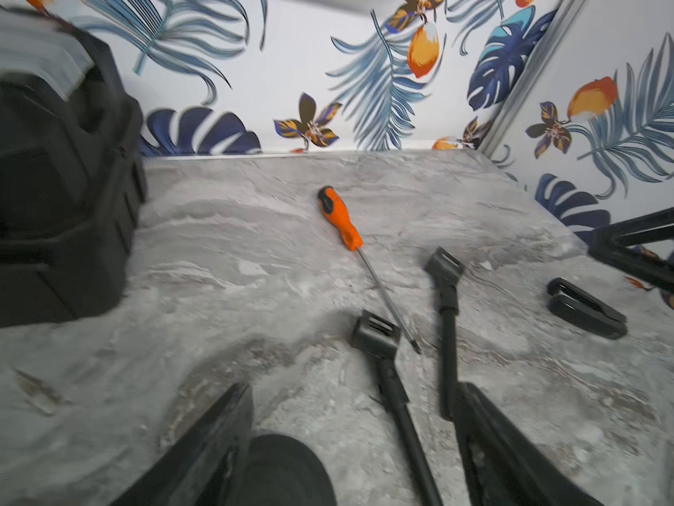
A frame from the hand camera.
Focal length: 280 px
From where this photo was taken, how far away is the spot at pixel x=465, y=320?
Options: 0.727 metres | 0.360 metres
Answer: 0.360 metres
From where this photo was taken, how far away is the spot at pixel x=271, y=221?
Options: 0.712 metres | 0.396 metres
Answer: 0.396 metres
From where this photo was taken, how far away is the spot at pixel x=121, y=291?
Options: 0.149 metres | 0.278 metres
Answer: 0.278 metres
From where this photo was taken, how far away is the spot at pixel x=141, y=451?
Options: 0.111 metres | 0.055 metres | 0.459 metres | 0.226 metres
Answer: 0.226 metres
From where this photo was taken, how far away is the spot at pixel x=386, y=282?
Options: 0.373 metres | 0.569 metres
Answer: 0.373 metres
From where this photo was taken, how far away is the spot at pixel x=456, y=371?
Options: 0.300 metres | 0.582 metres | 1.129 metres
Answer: 0.300 metres
